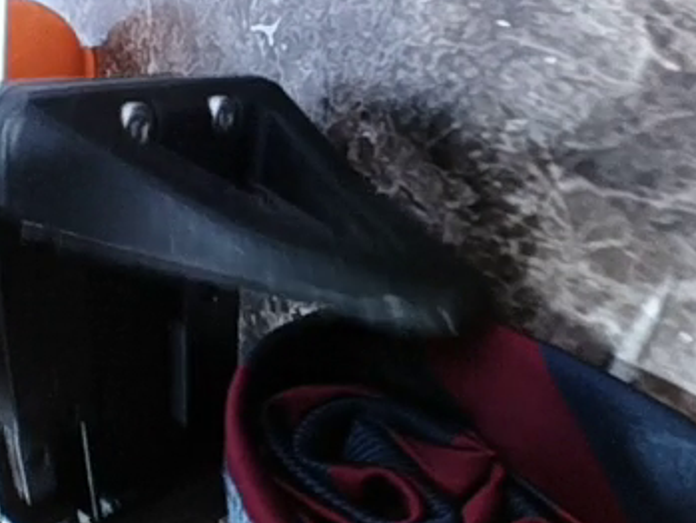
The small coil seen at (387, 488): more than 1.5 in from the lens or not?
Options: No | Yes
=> Yes
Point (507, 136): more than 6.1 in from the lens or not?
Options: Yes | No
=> No
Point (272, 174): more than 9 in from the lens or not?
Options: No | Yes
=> No
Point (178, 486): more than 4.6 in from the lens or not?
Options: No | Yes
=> Yes
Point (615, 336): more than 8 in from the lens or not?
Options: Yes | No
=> No
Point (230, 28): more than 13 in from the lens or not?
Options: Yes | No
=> No
